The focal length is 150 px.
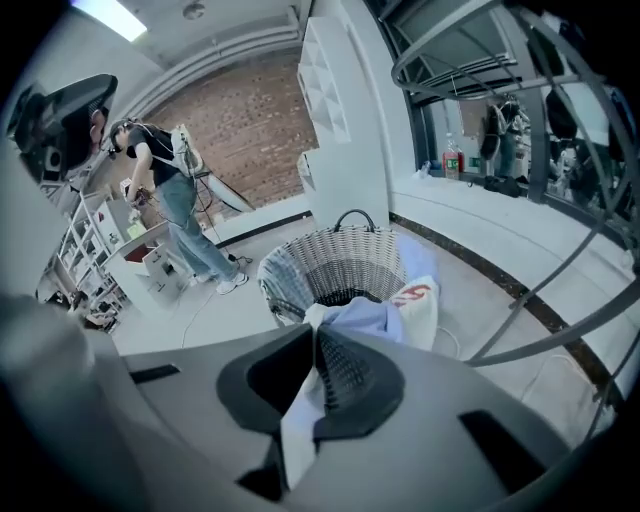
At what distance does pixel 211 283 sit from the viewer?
134.1cm

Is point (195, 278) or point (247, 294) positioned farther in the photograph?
point (195, 278)

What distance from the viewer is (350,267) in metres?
0.587

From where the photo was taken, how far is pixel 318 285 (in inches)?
24.39

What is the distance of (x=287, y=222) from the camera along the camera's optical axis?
2279mm

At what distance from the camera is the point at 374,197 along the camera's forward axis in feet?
3.891

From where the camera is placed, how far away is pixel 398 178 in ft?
3.686

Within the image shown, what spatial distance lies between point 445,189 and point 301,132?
1873 mm

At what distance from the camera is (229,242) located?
7.333 feet

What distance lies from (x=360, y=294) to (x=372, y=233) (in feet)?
0.947

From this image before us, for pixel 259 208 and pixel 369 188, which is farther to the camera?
pixel 259 208

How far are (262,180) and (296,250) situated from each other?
1.864m

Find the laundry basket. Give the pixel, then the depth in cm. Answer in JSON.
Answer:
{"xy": [330, 255], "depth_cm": 58.1}

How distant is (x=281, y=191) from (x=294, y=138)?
2.515ft

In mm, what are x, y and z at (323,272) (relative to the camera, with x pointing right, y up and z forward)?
(30, -87, 604)

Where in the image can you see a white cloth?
(425, 309)

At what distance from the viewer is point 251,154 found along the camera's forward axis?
5.813 ft

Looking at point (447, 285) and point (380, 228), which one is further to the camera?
point (447, 285)

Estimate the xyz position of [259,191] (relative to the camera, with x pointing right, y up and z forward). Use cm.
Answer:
(-81.6, 85.8, 202.7)
